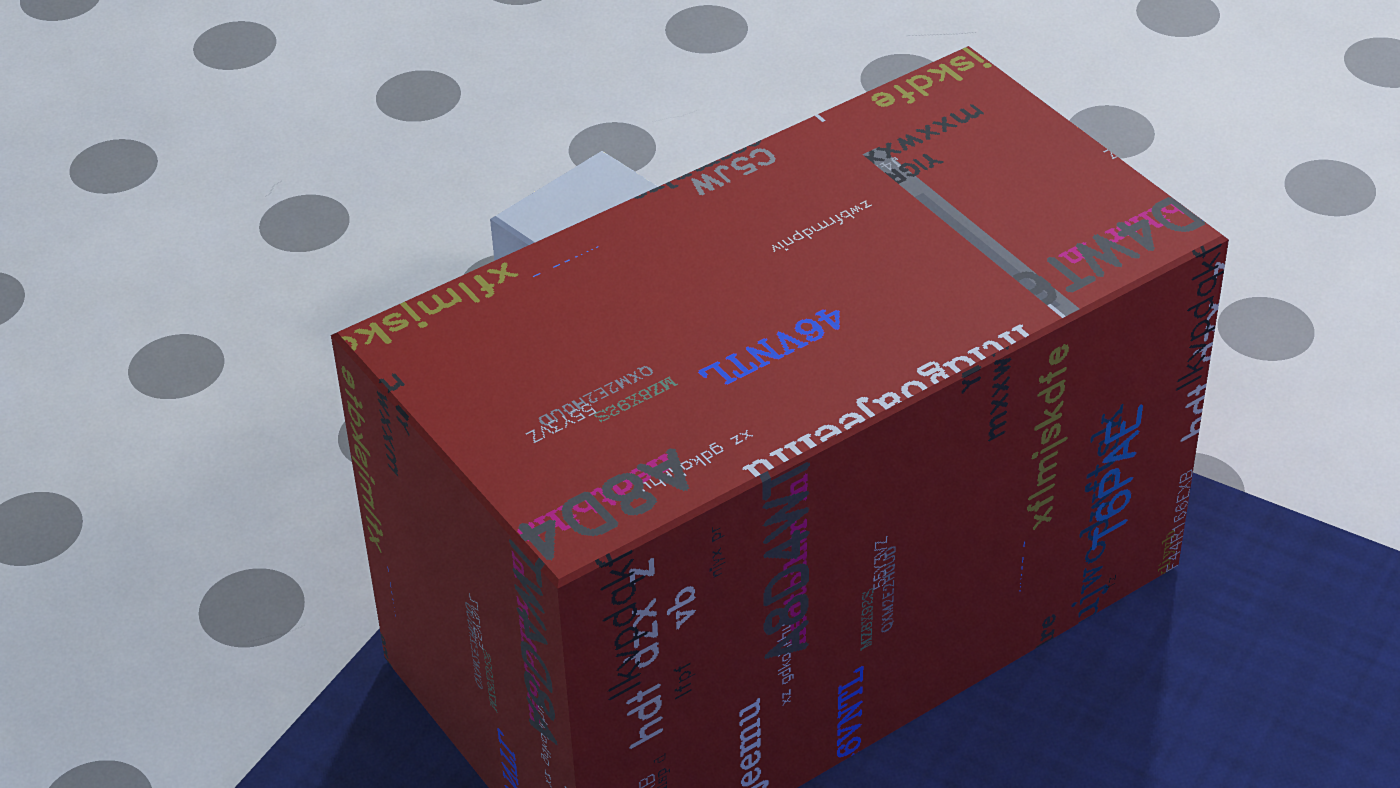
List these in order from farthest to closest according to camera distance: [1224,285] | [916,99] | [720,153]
[720,153], [1224,285], [916,99]

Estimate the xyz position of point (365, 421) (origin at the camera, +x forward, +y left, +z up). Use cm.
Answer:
(39.8, 5.2, -0.4)

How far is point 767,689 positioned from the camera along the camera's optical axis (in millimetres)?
402

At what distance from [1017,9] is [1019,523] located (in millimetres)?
205

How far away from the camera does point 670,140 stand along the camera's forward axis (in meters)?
0.557

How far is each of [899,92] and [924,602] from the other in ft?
0.288

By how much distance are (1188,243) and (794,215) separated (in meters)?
0.063

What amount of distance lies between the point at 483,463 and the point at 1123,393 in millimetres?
109

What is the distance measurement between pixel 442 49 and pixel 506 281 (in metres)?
0.194

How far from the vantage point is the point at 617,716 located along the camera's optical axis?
1.252 ft

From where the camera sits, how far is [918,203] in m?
0.413

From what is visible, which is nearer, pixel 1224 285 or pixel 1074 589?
pixel 1074 589

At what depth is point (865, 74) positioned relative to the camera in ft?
1.880

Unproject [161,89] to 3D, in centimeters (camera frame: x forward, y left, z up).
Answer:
(57.5, 12.2, 6.9)

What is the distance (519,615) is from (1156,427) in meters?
0.118

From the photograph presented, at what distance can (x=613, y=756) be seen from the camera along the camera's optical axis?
1.270 ft

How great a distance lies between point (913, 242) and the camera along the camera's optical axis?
40.6cm

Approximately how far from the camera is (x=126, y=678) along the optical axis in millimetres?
449

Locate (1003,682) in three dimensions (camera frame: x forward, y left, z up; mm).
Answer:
(441, -53, -50)

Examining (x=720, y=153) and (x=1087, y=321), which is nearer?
(x=1087, y=321)

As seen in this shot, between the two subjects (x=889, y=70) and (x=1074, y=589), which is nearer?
(x=1074, y=589)

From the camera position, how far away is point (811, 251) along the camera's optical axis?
405 mm

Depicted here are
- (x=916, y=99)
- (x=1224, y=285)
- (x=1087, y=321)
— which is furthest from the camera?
(x=1224, y=285)
